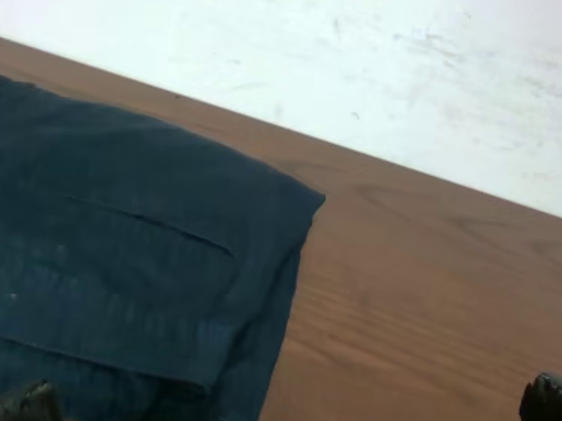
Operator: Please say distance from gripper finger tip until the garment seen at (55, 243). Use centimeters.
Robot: 22.1
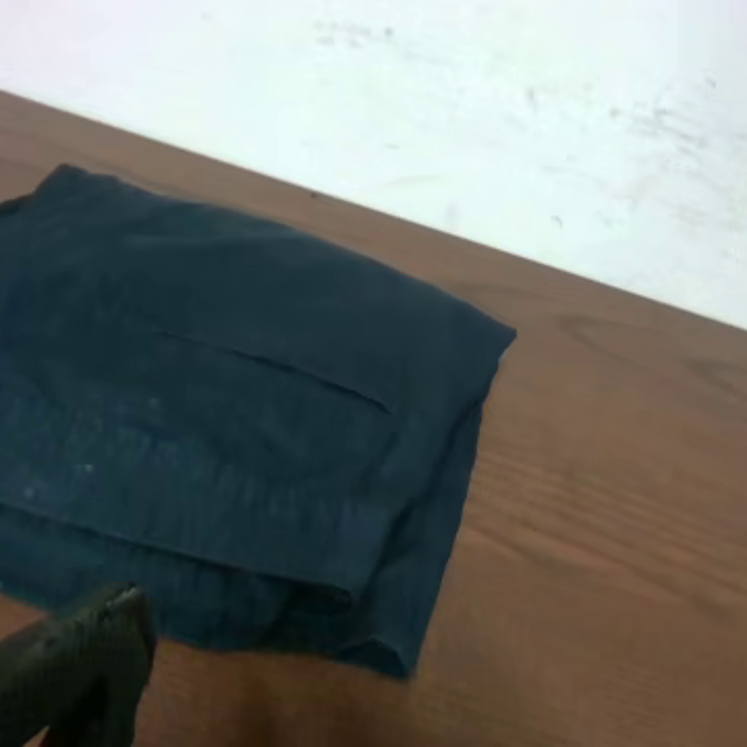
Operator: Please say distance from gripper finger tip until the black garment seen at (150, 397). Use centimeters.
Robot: 21.9
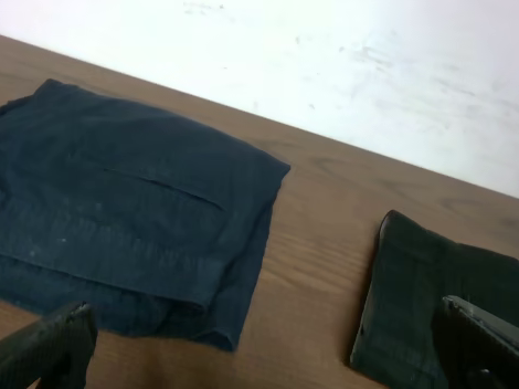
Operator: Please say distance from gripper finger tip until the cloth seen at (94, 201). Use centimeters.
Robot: 21.9
